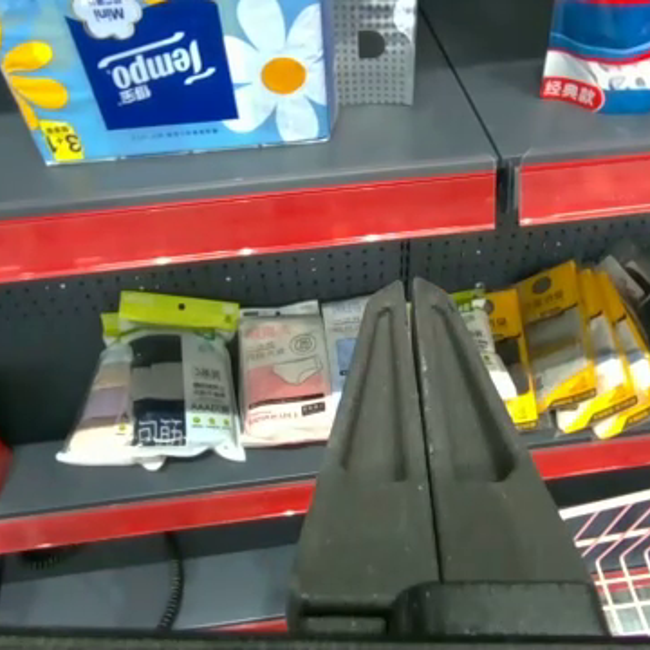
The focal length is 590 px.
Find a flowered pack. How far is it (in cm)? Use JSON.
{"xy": [139, 74], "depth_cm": 37.5}
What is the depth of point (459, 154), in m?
0.421
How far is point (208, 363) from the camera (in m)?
0.784
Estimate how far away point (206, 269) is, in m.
0.785
